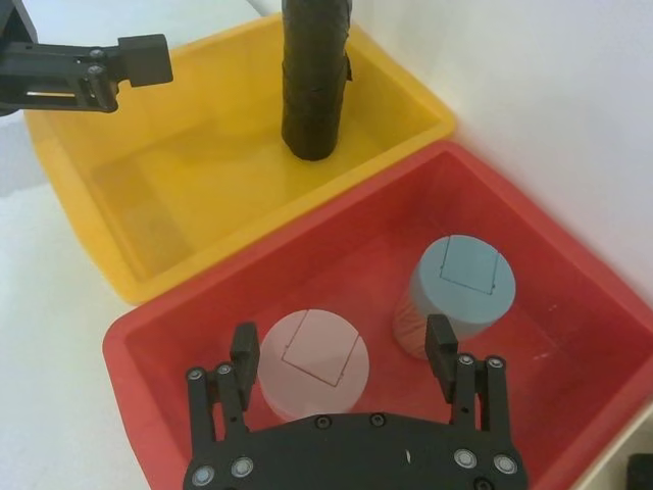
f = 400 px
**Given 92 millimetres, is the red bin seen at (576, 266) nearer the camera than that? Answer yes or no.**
No

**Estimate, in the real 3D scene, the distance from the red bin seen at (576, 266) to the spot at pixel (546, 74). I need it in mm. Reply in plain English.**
The red bin seen at (576, 266) and the spot at pixel (546, 74) sit about 108 millimetres from each other.

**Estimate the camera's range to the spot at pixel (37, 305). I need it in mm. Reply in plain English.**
Along the camera's viewing axis, the spot at pixel (37, 305) is 266 millimetres out.

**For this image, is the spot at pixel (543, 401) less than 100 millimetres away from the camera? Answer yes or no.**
No

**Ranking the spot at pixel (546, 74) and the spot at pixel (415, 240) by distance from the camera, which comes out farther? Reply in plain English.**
Of the spot at pixel (546, 74) and the spot at pixel (415, 240), the more distant from the viewpoint is the spot at pixel (415, 240).

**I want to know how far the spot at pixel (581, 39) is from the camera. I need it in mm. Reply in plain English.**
The estimated depth of the spot at pixel (581, 39) from the camera is 194 millimetres.

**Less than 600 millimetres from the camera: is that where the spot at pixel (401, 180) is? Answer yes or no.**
Yes

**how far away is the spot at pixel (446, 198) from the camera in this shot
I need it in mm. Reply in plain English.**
From the lens, the spot at pixel (446, 198) is about 281 millimetres away.

